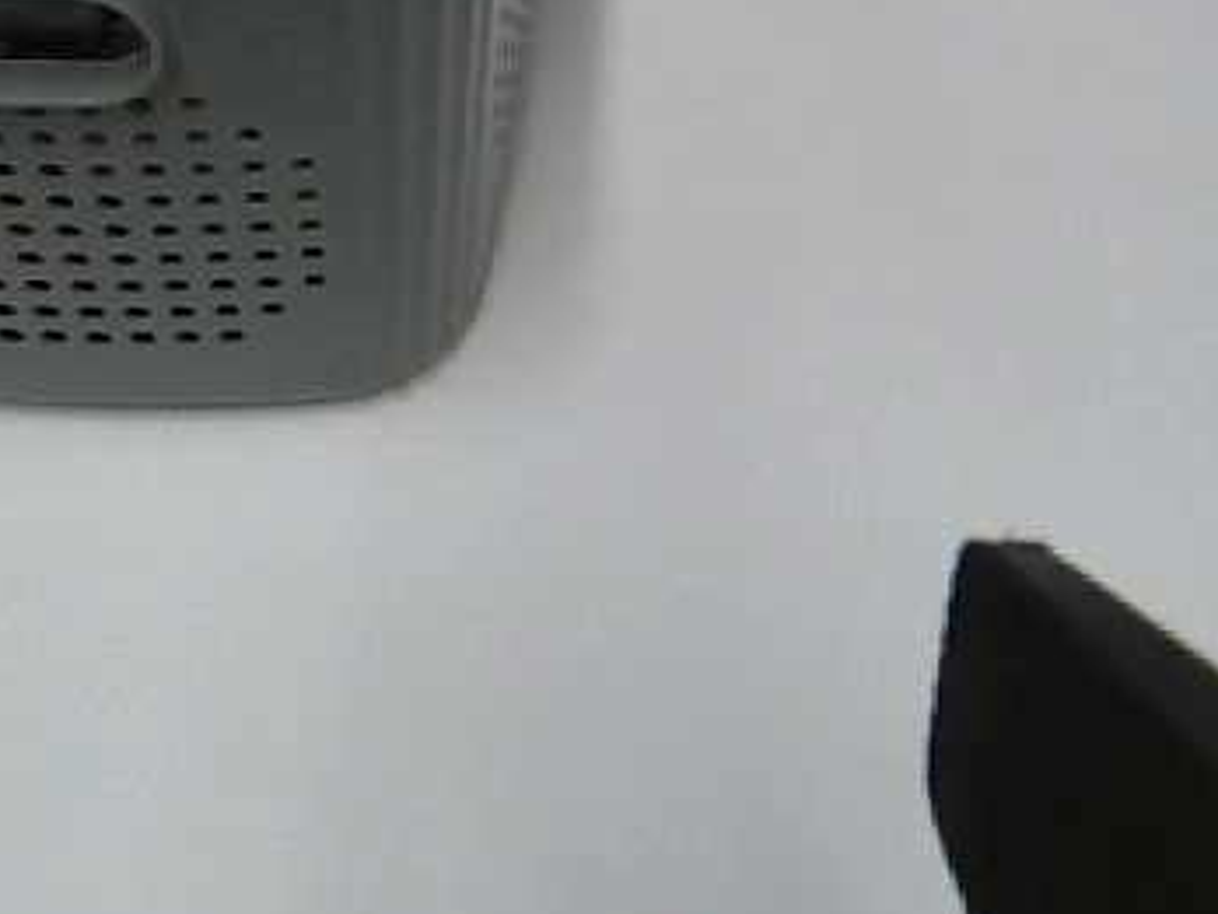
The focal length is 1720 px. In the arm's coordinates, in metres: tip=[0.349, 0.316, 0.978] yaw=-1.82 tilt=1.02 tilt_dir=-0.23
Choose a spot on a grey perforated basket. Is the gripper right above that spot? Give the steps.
Grey perforated basket: at (19, 155)
Spot straight below the gripper: below the image
Offset right in the image ≈ -0.082 m
Offset up in the image ≈ 0.172 m
Image right, in the arm's axes = (cos(yaw), sin(yaw)) = (cos(-1.82), sin(-1.82)) = (-0.247, -0.969)
Image up, in the arm's axes = (-sin(yaw), cos(yaw)) = (0.969, -0.247)
Move = offset right · image right + offset up · image up = -0.082 · (-0.247, -0.969) + 0.172 · (0.969, -0.247) = (0.187, 0.037) m
Goal = tip + move = (0.349, 0.316) + (0.187, 0.037) = (0.536, 0.353) m
Length of the move = √(0.187² + 0.037²) = 0.191 m
Lined up (within 0.02 m)? 0.191 ≥ 0.02, so no
